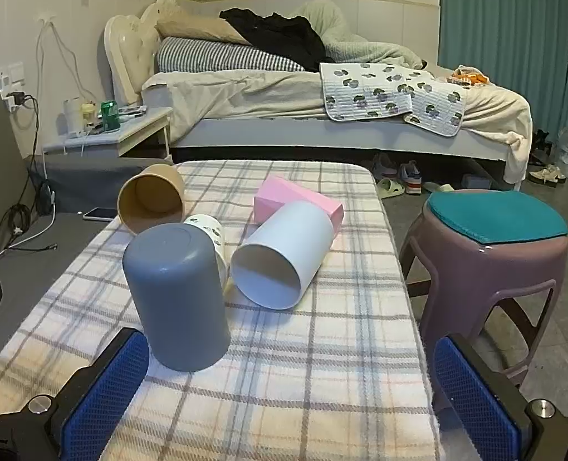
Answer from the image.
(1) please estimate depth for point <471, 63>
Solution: around 2541 millimetres
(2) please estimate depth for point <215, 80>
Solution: around 1499 millimetres
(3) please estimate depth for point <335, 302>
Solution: around 323 millimetres
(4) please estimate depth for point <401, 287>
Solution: around 336 millimetres
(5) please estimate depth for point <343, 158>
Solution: around 1761 millimetres
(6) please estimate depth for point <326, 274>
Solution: around 359 millimetres
